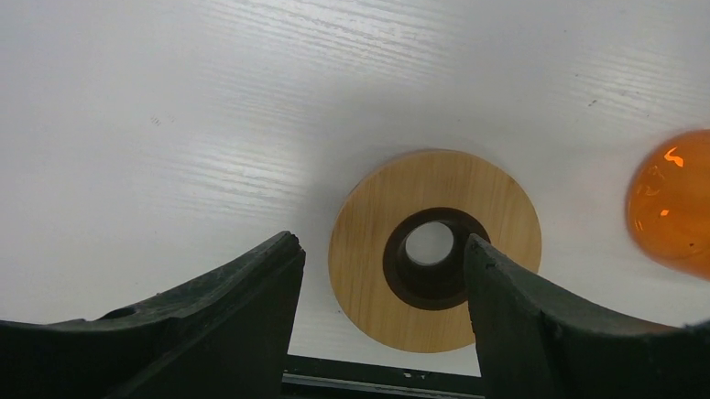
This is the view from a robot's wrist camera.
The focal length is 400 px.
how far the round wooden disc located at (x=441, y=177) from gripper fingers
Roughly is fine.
7 centimetres
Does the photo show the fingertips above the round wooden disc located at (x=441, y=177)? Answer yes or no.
no
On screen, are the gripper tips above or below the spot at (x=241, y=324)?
above
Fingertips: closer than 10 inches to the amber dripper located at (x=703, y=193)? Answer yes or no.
yes
